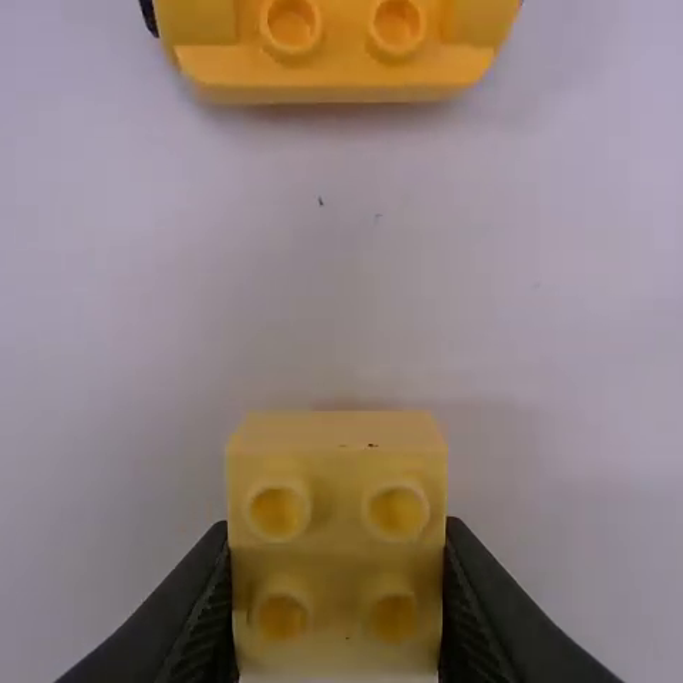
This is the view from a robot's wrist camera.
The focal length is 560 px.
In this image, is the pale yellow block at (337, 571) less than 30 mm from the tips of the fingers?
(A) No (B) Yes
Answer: B
